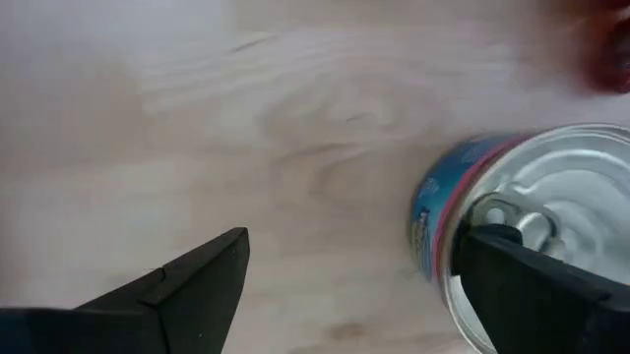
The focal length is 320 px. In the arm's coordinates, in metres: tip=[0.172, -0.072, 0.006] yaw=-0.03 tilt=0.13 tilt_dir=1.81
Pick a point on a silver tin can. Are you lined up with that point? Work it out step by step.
Silver tin can: pixel (558, 168)
Where the gripper would land: (344, 213)
Error right in the image ≈ 0.067 m
Error up in the image ≈ 0.024 m
Image right, in the arm's axes = (cos(yaw), sin(yaw)) = (cos(-0.03), sin(-0.03)) = (1.000, -0.030)
Image up, in the arm's axes = (-sin(yaw), cos(yaw)) = (0.030, 1.000)
Move = error right × image right + error up × image up = 0.067 × (1.000, -0.030) + 0.024 × (0.030, 1.000) = (0.068, 0.022) m
New position = tip + move = (0.172, -0.072) + (0.068, 0.022) = (0.240, -0.050) m
Length of the move = √(0.068² + 0.022²) = 0.071 m
Lined up (within 0.02 m)? 0.071 ≥ 0.02, so no
